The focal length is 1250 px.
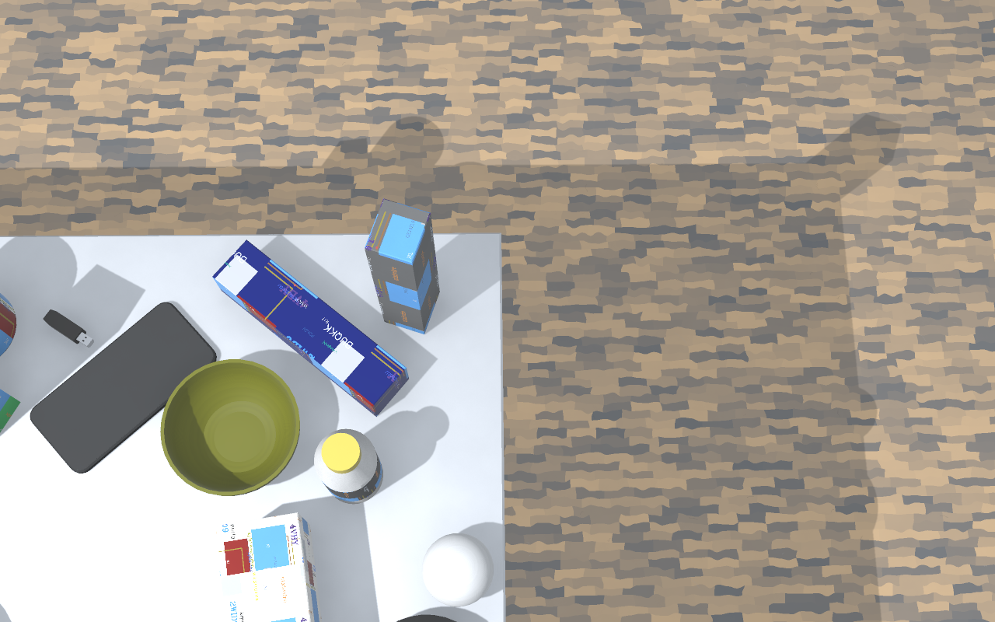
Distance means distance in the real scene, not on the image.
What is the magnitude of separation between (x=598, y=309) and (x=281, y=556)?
3.758 ft

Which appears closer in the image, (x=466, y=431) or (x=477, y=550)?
(x=477, y=550)

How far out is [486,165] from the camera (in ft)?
7.011

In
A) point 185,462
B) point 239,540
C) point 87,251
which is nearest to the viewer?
point 239,540

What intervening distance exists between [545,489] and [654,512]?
0.574 feet

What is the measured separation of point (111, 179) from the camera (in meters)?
2.124

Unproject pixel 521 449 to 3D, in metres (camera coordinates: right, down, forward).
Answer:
(0.038, 0.220, 1.992)

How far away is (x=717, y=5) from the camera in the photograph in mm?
2232

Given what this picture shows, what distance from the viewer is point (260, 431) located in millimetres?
1085

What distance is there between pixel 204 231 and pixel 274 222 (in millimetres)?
116

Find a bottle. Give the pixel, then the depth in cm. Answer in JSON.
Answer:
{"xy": [348, 466], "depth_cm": 97.5}

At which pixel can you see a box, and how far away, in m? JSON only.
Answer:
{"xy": [403, 265], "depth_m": 0.946}

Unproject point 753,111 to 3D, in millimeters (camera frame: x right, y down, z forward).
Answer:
(443, -345, 2171)

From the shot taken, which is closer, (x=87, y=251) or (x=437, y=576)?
(x=437, y=576)

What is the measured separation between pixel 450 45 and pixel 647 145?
0.389m

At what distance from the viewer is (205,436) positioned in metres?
1.083

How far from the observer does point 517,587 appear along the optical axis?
1.928 metres

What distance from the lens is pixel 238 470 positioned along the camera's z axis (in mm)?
1074

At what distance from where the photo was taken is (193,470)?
1.057 meters
